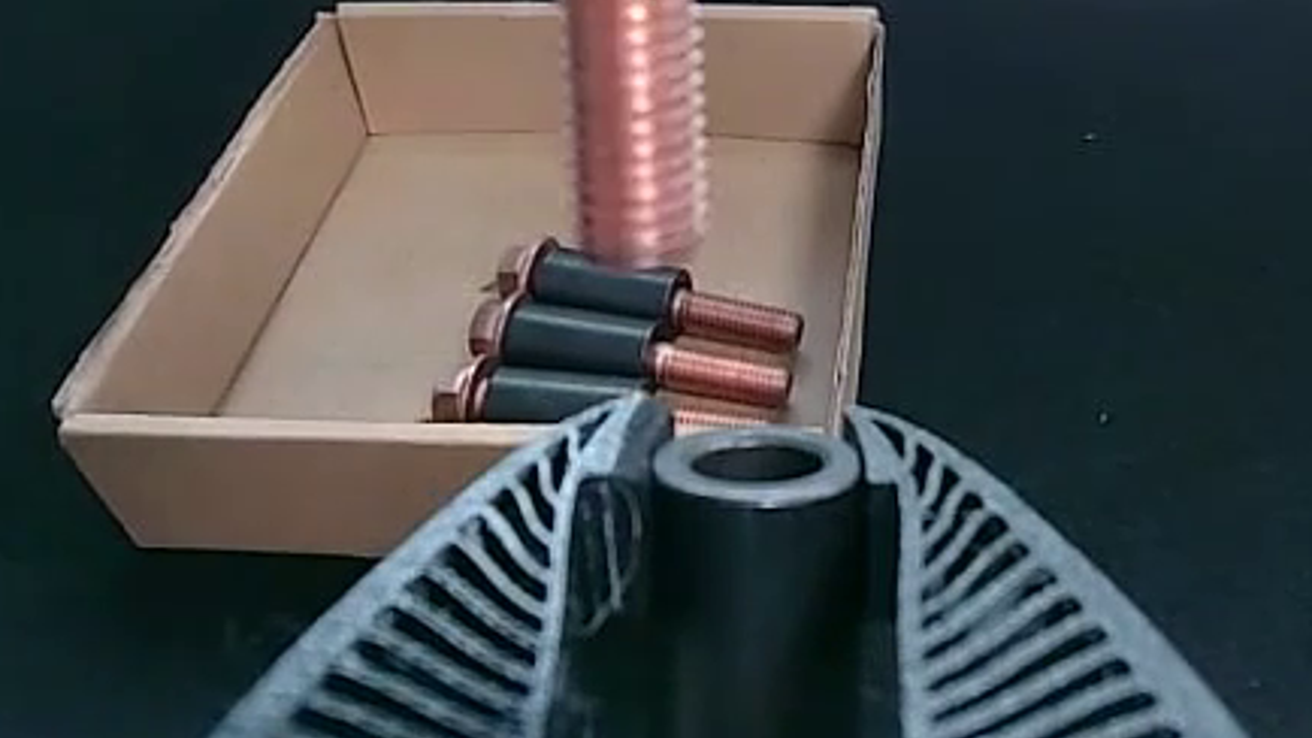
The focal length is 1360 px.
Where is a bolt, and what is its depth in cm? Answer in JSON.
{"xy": [542, 267], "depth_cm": 33.6}
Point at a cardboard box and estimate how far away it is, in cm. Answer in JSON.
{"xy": [328, 319], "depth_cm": 34.8}
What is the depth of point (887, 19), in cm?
44.6
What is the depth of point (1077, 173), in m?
0.380
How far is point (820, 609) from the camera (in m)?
0.119
